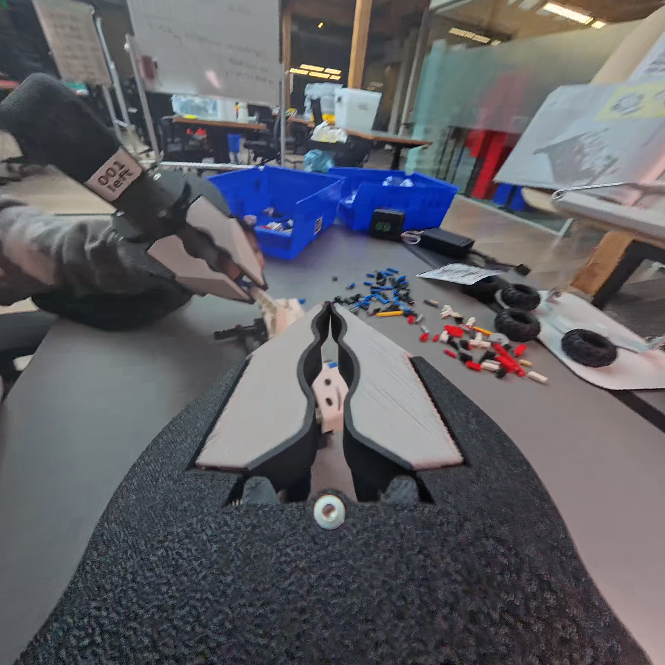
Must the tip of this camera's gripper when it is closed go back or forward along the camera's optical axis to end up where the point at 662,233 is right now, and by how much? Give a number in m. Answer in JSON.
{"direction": "forward", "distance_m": 0.134}

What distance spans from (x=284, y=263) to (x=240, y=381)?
0.443m

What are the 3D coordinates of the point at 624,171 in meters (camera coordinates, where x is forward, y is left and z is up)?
(0.312, -0.326, 0.179)

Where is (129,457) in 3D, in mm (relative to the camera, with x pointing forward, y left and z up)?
(214, 156, -95)

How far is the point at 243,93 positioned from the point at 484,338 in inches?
98.86

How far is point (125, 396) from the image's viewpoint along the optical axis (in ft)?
0.840

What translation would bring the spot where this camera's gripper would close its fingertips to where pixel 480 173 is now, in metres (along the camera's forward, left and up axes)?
(4.421, -2.427, 2.589)

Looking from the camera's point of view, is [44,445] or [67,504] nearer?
[67,504]

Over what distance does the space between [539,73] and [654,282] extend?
292.2 cm

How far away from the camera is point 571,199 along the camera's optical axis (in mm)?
342

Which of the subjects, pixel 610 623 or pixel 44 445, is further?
pixel 44 445

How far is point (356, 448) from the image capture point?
7.2cm

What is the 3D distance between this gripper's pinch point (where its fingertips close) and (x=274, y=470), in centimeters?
9.9

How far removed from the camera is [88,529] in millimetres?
176

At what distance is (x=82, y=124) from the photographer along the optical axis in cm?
18.5

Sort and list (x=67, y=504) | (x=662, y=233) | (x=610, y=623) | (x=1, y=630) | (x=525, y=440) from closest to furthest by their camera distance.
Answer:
(x=610, y=623), (x=1, y=630), (x=67, y=504), (x=525, y=440), (x=662, y=233)

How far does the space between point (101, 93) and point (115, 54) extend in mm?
902

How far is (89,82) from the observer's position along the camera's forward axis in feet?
5.283

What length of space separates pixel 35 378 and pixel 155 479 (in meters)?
0.314

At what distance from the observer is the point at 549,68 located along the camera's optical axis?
3.331 m

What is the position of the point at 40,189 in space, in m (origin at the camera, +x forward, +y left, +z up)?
(2.862, 3.000, 1.462)

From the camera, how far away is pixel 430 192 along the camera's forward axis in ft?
2.232

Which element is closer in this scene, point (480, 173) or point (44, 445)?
point (44, 445)

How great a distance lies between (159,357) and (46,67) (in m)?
4.791

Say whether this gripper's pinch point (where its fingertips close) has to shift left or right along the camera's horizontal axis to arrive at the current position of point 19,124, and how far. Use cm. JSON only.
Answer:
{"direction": "left", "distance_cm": 18.2}

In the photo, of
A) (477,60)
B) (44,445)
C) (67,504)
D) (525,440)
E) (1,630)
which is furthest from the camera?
(477,60)

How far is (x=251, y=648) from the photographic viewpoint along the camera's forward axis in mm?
38
